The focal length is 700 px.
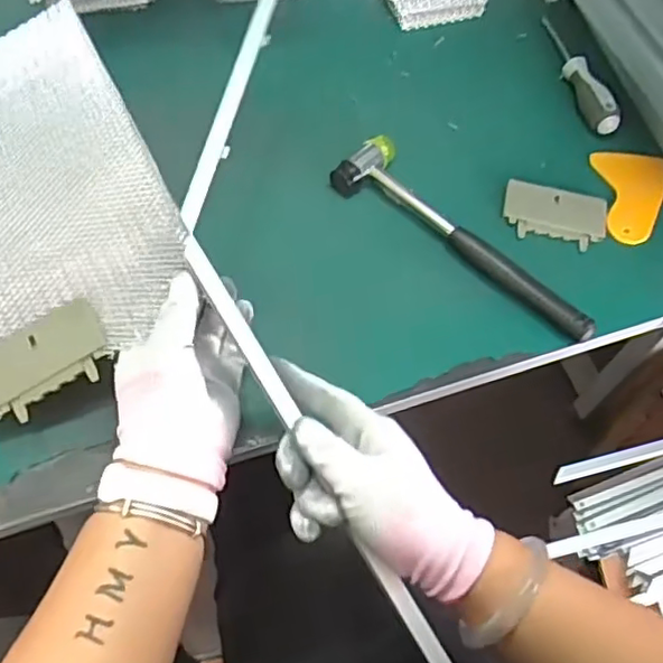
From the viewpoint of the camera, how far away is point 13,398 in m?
0.450

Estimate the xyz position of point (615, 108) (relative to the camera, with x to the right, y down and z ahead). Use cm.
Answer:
(25.1, -19.8, 61.8)

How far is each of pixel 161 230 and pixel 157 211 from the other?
1.6 cm

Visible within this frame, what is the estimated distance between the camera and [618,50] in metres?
0.632

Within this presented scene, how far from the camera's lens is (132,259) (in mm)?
472

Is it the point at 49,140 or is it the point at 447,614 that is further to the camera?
the point at 49,140

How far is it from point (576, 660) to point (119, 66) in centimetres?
58.5

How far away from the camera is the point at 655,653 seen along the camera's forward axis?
1.275 feet

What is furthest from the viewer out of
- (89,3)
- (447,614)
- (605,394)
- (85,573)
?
(605,394)

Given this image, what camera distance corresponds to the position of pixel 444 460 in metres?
1.382

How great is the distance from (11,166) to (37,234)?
68 millimetres

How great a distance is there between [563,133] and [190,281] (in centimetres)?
38.2

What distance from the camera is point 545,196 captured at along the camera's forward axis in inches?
23.49

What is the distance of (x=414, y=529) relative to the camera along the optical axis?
39.3 cm

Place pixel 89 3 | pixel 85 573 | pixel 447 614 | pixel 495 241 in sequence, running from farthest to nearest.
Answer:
pixel 89 3 → pixel 495 241 → pixel 447 614 → pixel 85 573

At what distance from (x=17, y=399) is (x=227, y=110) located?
0.243 metres

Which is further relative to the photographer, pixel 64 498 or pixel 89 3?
pixel 89 3

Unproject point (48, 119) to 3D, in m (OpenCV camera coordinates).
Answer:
(-0.213, -0.160, 0.529)

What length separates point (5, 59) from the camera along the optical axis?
0.572 metres

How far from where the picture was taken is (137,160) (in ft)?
1.626

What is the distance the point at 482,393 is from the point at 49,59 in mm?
1015

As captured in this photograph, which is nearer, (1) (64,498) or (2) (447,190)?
(1) (64,498)

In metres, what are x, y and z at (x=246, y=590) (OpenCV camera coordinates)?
(-0.070, 0.213, 0.569)
